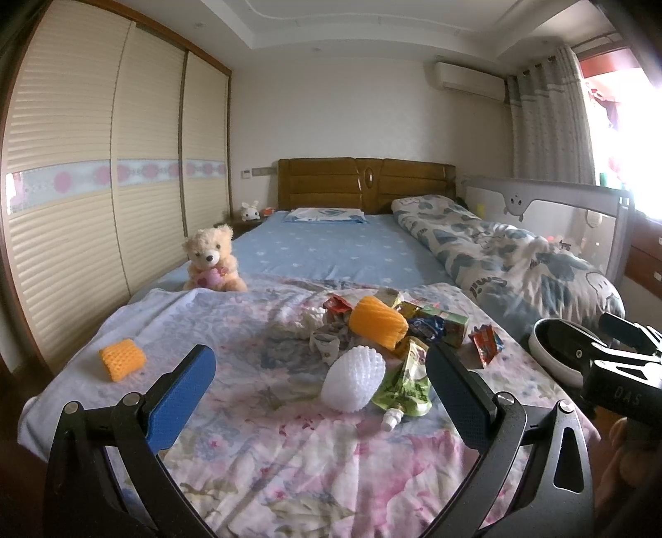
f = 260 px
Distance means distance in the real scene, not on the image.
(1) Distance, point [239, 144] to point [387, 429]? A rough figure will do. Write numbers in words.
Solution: Two hundred eighty-one centimetres
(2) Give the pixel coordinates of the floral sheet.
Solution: [289, 455]
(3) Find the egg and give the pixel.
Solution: Can't see any egg
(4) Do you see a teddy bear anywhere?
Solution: Yep
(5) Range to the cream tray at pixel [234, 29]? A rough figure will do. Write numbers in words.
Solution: Not in view
